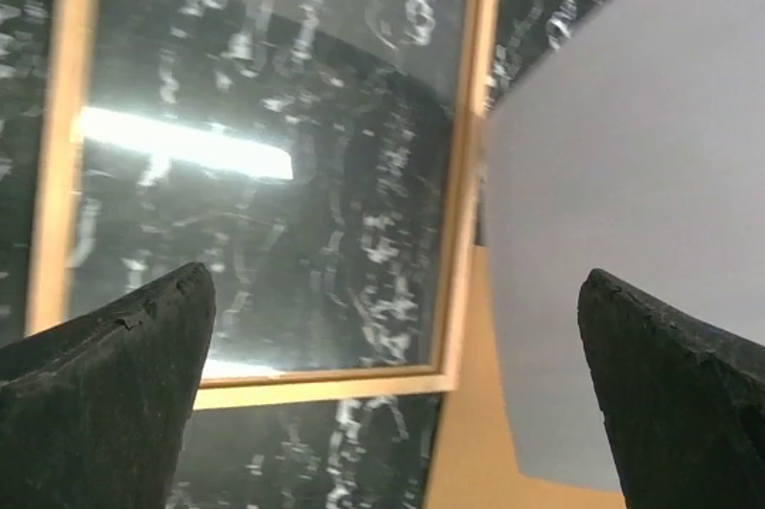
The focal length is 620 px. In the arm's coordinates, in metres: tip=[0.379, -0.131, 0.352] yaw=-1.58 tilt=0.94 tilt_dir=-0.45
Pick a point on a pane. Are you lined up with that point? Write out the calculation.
Pane: pixel (267, 116)
Going straight down, the gripper lands at: (162, 209)
Error right in the picture: about 0.077 m
Error up in the picture: about 0.070 m
Picture right, in the arm's axes = (cos(yaw), sin(yaw)) = (cos(-1.58), sin(-1.58)) = (-0.009, -1.000)
Picture up, in the arm's axes = (-sin(yaw), cos(yaw)) = (1.000, -0.009)
Move = error right * picture right + error up * picture up = 0.077 * (-0.009, -1.000) + 0.070 * (1.000, -0.009) = (0.069, -0.078) m
Goal = tip + move = (0.379, -0.131) + (0.069, -0.078) = (0.448, -0.209) m
Distance to move = sqrt(0.069^2 + (-0.078)^2) = 0.104 m
Lined up (within 0.02 m)? 0.104 >= 0.02, so no
